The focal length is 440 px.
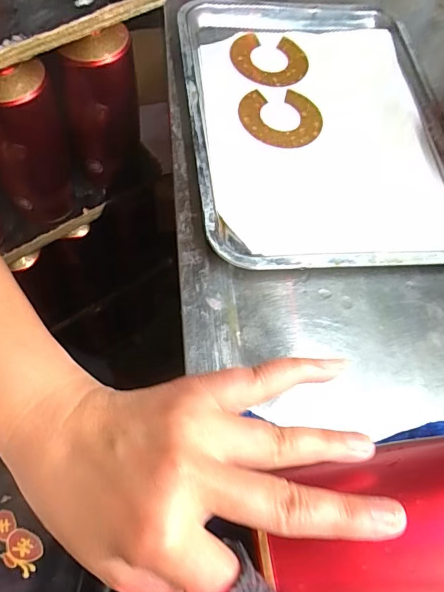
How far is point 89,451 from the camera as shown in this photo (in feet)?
0.56

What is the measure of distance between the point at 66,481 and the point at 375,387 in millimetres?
253

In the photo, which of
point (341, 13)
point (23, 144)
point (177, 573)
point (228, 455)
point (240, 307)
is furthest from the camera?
point (341, 13)

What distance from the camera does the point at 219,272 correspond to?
370 mm

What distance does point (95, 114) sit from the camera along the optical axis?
0.48 meters

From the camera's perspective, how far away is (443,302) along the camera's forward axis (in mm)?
403

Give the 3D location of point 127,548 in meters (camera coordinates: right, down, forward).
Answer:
(-0.034, 0.092, 0.149)

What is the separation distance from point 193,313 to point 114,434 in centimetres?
17.8

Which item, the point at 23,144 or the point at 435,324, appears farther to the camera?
the point at 23,144

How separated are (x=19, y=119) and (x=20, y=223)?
0.14 meters

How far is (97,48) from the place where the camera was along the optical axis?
0.45m

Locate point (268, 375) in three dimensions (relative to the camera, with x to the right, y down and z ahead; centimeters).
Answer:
(2.0, 3.6, 19.6)

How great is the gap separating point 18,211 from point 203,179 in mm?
256

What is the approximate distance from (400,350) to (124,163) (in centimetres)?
38.6

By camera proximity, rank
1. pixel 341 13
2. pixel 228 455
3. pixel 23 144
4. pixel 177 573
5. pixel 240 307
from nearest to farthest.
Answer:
pixel 177 573 → pixel 228 455 → pixel 240 307 → pixel 23 144 → pixel 341 13

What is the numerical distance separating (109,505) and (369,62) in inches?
21.29

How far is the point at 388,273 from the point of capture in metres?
0.40

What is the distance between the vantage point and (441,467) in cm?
21.5

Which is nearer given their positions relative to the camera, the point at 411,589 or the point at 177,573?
the point at 177,573

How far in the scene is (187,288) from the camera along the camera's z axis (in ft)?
1.17

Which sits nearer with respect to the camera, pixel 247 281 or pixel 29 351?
pixel 29 351

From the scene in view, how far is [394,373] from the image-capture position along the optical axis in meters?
0.36

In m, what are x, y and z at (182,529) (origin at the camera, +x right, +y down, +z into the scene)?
(-0.014, 0.084, 0.150)
